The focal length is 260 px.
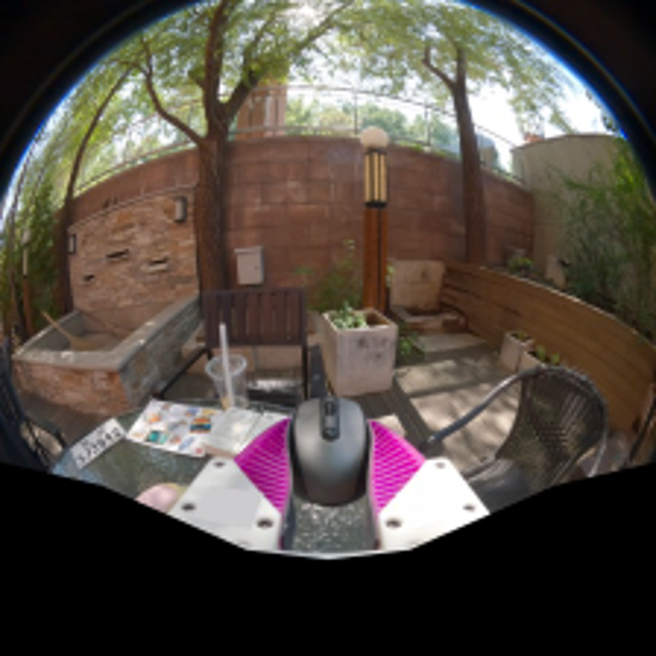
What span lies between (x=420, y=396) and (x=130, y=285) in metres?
3.660

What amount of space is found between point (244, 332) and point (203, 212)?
2.160 meters

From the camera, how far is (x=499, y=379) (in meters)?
1.888

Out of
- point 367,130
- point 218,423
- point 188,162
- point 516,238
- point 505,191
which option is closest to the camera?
point 218,423

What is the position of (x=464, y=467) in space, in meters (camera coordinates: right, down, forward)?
(0.757, 0.780, 1.118)

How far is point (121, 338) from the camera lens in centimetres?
268.2

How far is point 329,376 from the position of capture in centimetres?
196.2

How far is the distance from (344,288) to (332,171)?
1578 millimetres

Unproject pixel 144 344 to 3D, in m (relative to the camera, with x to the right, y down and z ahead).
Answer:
(-1.391, 0.129, 1.574)

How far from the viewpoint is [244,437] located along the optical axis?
1.355 feet

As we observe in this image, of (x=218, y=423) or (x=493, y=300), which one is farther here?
(x=493, y=300)

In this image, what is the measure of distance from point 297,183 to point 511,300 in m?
2.862

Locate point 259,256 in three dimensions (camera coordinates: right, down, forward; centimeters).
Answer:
(-84.4, -86.6, 297.5)

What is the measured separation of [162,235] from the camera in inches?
100.82

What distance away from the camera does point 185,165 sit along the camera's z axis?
2.430m

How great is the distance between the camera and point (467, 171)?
2536 millimetres

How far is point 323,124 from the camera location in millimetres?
2614

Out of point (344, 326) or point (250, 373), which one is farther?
point (250, 373)

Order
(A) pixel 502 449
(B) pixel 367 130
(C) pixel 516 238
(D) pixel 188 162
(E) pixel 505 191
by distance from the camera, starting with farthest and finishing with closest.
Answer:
(C) pixel 516 238, (E) pixel 505 191, (D) pixel 188 162, (B) pixel 367 130, (A) pixel 502 449

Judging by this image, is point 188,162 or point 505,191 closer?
point 188,162

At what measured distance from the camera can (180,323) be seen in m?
2.270

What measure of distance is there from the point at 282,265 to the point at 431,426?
2580 millimetres

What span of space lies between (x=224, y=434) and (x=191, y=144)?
3.652 metres
